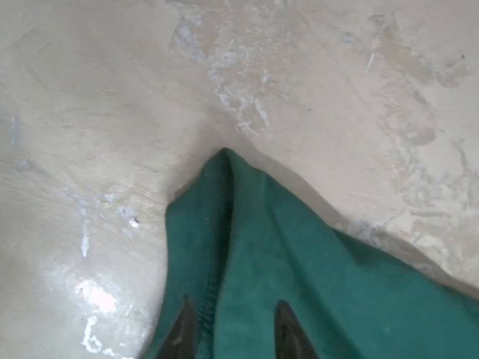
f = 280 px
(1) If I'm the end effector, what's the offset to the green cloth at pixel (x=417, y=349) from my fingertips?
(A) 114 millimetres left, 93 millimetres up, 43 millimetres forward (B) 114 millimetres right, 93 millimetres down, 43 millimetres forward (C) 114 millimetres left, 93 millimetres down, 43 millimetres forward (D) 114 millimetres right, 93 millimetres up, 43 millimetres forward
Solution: B
